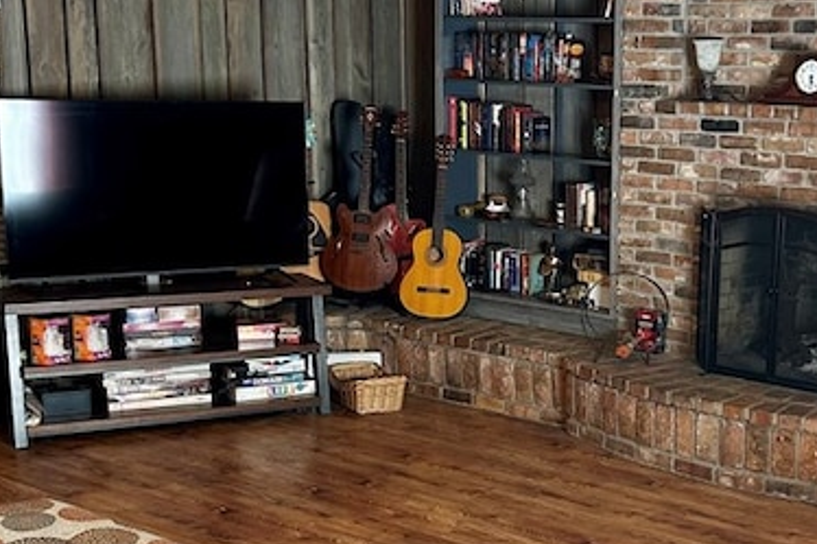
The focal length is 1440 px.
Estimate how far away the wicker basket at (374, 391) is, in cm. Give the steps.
Endpoints: (333, 387), (407, 384)
True span ≈ 33.0 cm
Apparent span = √((407 - 333)² + (387 - 384)²) = 74 px
Depth = focal length × true span / apparent span = 1440 × 33.0 / 74 = 642.2 cm
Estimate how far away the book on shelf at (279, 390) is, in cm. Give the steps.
Endpoints: (234, 394), (315, 386)
True span ≈ 36.2 cm
Apparent span = √((315 - 234)² + (394 - 386)²) = 81 px
Depth = focal length × true span / apparent span = 1440 × 36.2 / 81 = 643.6 cm
